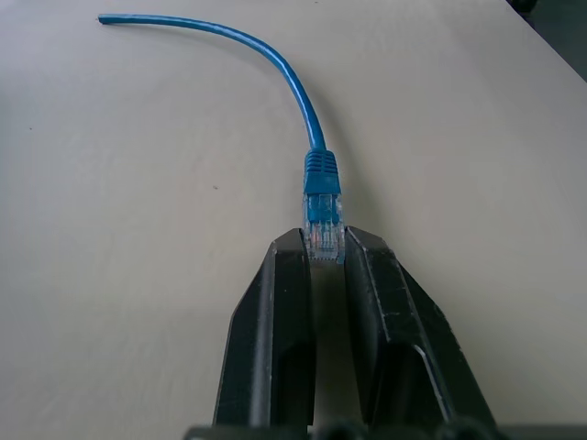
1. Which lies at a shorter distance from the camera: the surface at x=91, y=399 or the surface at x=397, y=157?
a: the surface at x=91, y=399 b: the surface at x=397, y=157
a
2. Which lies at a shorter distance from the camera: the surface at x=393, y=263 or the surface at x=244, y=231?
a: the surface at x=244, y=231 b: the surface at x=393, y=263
b
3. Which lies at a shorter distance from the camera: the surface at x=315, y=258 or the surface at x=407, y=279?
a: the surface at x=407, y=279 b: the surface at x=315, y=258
a
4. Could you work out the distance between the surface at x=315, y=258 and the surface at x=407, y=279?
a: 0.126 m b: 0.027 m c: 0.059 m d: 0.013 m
b
